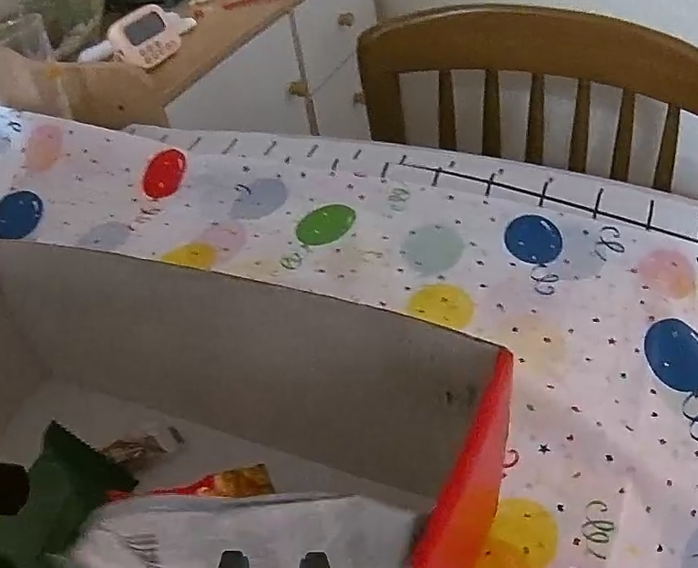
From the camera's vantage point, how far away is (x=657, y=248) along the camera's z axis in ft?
1.37

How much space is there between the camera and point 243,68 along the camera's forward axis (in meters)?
0.76

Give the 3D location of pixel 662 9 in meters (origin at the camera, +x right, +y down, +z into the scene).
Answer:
(0.482, -0.435, 0.910)

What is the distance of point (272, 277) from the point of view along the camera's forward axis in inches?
17.15

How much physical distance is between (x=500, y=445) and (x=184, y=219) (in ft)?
1.11

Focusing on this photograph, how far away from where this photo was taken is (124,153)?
544mm

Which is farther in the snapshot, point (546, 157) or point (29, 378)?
point (546, 157)

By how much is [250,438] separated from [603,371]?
0.19 metres

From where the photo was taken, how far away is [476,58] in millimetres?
737

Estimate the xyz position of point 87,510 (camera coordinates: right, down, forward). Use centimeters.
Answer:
(-11.9, 10.1, 28.3)

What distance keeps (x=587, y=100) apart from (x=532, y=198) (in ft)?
1.13

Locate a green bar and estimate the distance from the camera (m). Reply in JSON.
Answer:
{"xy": [62, 500], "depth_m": 0.283}

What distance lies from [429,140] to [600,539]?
0.63 meters

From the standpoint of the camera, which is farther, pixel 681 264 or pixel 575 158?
pixel 575 158

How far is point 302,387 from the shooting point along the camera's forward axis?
11.30 inches

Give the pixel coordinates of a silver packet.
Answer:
[244,528]

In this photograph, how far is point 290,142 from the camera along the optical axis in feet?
1.86

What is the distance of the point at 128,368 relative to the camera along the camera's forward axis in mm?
339

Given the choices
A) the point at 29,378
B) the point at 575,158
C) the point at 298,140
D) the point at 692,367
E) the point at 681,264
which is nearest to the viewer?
the point at 692,367
